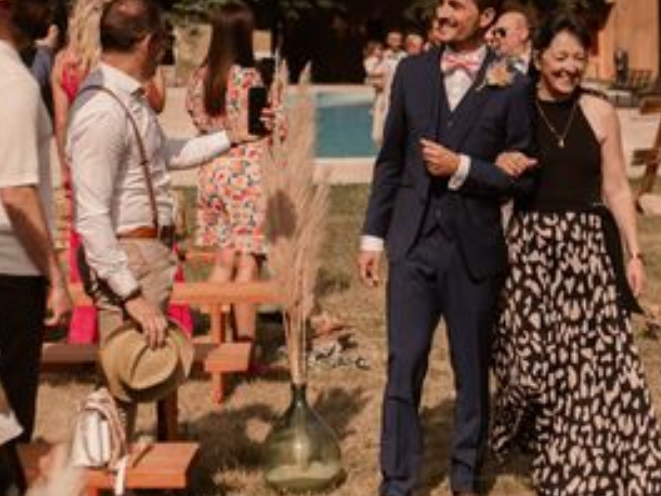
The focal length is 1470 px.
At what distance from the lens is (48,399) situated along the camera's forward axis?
7832mm

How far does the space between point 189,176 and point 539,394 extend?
41.4 ft

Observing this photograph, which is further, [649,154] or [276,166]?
[649,154]

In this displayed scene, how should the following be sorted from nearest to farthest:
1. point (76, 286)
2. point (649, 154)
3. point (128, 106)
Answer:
point (128, 106) < point (76, 286) < point (649, 154)

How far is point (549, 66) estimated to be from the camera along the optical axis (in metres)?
5.77

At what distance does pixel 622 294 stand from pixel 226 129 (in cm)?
285

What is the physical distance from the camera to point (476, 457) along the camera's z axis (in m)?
5.76

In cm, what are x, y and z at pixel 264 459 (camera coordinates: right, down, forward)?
(-27, 88, 631)

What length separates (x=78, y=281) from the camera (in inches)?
316

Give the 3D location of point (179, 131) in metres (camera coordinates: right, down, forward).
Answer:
(-2.45, -1.90, 24.20)

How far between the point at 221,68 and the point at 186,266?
12.0 feet

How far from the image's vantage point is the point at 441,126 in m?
5.55

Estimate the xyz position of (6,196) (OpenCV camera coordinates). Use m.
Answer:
(-0.93, -0.15, 4.39)

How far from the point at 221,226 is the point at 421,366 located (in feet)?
10.3

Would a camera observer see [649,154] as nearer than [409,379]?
No

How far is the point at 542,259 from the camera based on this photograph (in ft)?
19.3

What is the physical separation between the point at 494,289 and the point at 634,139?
17.1 m

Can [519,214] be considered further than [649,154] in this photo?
No

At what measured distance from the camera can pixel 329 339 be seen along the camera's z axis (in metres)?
8.57

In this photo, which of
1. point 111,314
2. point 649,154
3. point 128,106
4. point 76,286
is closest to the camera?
point 128,106

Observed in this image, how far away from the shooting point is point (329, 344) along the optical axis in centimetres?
851

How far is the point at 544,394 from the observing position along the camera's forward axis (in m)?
5.99

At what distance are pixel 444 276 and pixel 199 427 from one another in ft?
7.11
